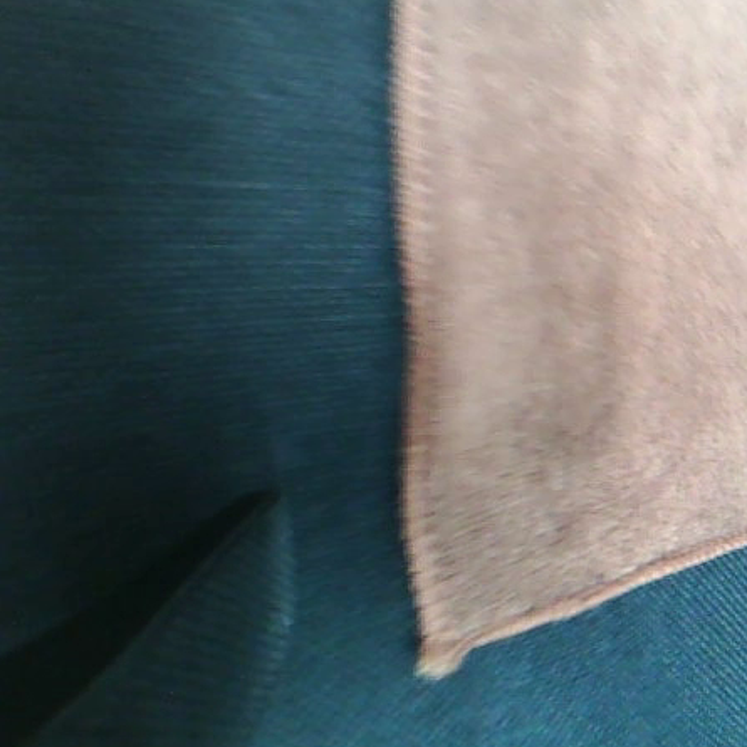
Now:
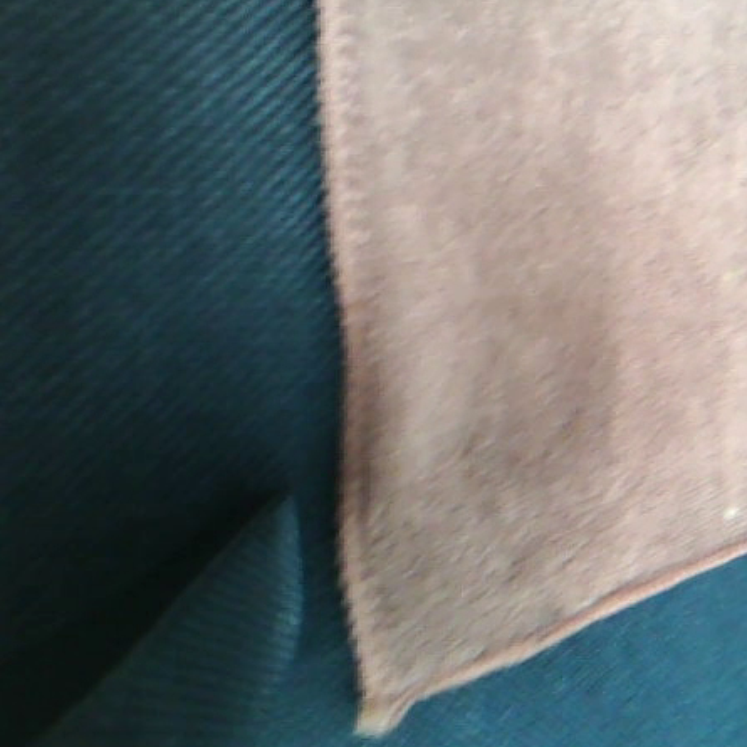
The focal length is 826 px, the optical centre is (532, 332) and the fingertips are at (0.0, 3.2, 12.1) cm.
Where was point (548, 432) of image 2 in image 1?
[594, 410]
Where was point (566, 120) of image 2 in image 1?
[616, 123]
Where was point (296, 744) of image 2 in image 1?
[365, 688]
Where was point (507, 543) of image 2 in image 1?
[554, 509]
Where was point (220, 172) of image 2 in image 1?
[303, 167]
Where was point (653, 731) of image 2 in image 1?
[692, 696]
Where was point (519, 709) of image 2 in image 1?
[564, 665]
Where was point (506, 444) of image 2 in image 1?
[554, 418]
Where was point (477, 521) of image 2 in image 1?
[526, 487]
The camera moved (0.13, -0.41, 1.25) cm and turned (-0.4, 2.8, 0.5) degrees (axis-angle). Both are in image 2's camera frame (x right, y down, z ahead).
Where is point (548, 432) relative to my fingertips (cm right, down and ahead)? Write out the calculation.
In image 1: (594, 410)
Lens distortion: small
Without the rotation = (594, 410) rotated by (0.4, -2.8, -0.5) degrees = (554, 404)
Parallax in y = 404 − 432 = -28 px
Pixels from centre = 404 − 332 = 72 px
Depth = (focal length × move down − pixels from centre × move ahead) ÷ parallax = (826 × (-0.41) − 72 × 1.25) ÷ (-28) = (-338.66 − 90) ÷ (-28) = -428.66 ÷ (-28) = 15.3 cm
Right of the camera = (x − centre x) × depth ÷ focal length = (548 − 532) × 15.3 ÷ 826 = 0.3 cm
Down from the camera = (y − centre y) × depth ÷ focal length = (432 − 332) × 15.3 ÷ 826 = 1.9 cm
Offset = (right, down, depth) − fingertips = (0.3, 1.9, 15.3) − (0.0, 3.2, 12.1) = (0.3, -1.3, 3.2) cm
Is that point where the fingertips would close? no
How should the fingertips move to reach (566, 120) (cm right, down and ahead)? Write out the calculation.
In image 1: (616, 123)
Lens distortion: small
Without the rotation = (616, 123) rotated by (0.4, -2.8, -0.5) degrees = (574, 117)
Parallax in x = 574 − 566 = 8 px, too small to triangulate
Depth by eye ≈ 14.2 cm
Right of the camera = (x − centre x) × depth ÷ focal length = (566 − 532) × 14.2 ÷ 826 = 0.6 cm
Down from the camera = (y − centre y) × depth ÷ focal length = (120 − 332) × 14.2 ÷ 826 = -3.6 cm
Offset = (right, down, depth) − fingertips = (0.6, -3.6, 14.2) − (0.0, 3.2, 12.1) = (0.6, -6.8, 2.1) cm
Is that point where the fingertips would close? no
